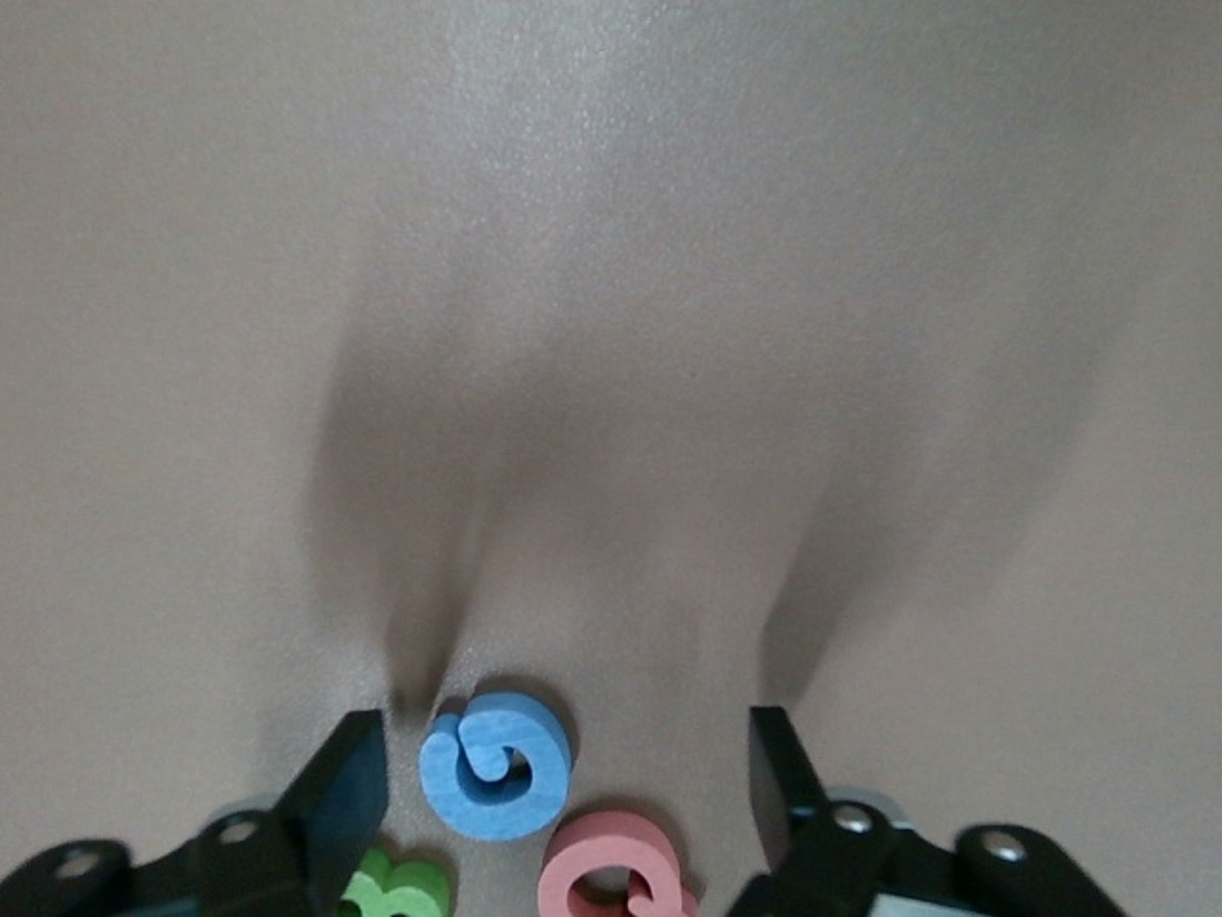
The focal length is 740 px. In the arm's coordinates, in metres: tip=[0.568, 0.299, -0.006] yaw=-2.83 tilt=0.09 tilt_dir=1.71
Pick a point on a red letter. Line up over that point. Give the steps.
Red letter: at (615, 881)
Going straight down, the gripper lands at: (566, 730)
Gap right in the picture ≈ 0.010 m
Gap up in the picture ≈ -0.038 m
Picture right, in the arm's axes = (cos(yaw), sin(yaw)) = (cos(-2.83), sin(-2.83)) = (-0.952, -0.307)
Picture up, in the arm's axes = (-sin(yaw), cos(yaw)) = (0.307, -0.952)
Move = gap right × picture right + gap up × picture up = 0.010 × (-0.952, -0.307) + (-0.038) × (0.307, -0.952) = (-0.021, 0.033) m
New position = tip + move = (0.568, 0.299) + (-0.021, 0.033) = (0.547, 0.332) m
Distance to move = √((-0.021)² + 0.033²) = 0.039 m
Lined up to begin with (within 0.02 m)? 0.039 ≥ 0.02, so no
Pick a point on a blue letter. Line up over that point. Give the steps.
Blue letter: at (497, 765)
Going straight down, the gripper lands at: (566, 730)
Gap right in the picture ≈ -0.015 m
Gap up in the picture ≈ -0.004 m
Picture right, in the arm's axes = (cos(yaw), sin(yaw)) = (cos(-2.83), sin(-2.83)) = (-0.952, -0.307)
Picture up, in the arm's axes = (-sin(yaw), cos(yaw)) = (0.307, -0.952)
Move = gap right × picture right + gap up × picture up = -0.015 × (-0.952, -0.307) + (-0.004) × (0.307, -0.952) = (0.013, 0.008) m
New position = tip + move = (0.568, 0.299) + (0.013, 0.008) = (0.581, 0.307) m
Distance to move = √(0.013² + 0.008²) = 0.015 m
Lined up to begin with (within 0.02 m)? 0.015 < 0.02, so yes
